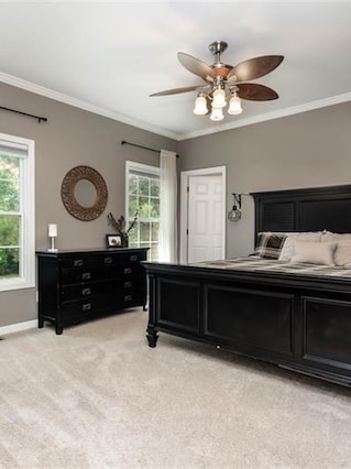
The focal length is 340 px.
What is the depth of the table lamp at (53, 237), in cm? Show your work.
Endpoints: (52, 223), (52, 251)
Real size ≈ 33.6 cm
Size in the image = 251 - 223 = 28 px
Depth = focal length * real size / size in the image = 340 * 33.6 / 28 = 408.0 cm
